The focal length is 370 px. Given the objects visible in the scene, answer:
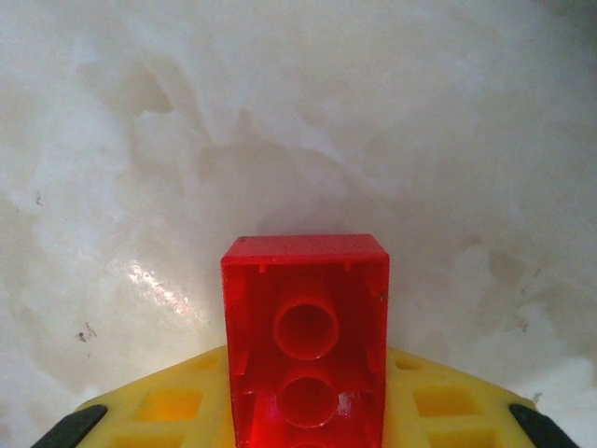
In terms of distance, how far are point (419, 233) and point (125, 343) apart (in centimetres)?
8.4

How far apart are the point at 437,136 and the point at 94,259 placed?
9.1 cm

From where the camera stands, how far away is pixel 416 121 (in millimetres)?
85

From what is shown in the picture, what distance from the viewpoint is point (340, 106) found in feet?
0.279

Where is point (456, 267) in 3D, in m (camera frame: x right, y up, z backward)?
(0.039, -0.010, -0.091)

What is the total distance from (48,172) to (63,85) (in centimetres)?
2.2

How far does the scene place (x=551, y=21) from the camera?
0.259 feet

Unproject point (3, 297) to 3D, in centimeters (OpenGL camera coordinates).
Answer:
(-8.1, -1.9, -9.9)

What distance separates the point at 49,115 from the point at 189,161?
3.6 centimetres

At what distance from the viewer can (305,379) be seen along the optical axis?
0.073 m

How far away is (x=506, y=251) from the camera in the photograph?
0.089 m

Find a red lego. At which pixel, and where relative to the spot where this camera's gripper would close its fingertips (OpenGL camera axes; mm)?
(305, 317), offset (1, 18, 23)

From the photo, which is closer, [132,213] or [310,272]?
[310,272]

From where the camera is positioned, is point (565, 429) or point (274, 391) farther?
point (565, 429)

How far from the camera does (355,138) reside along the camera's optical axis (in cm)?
8.6

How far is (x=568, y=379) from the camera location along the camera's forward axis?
0.095 meters

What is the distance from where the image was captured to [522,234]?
88 mm
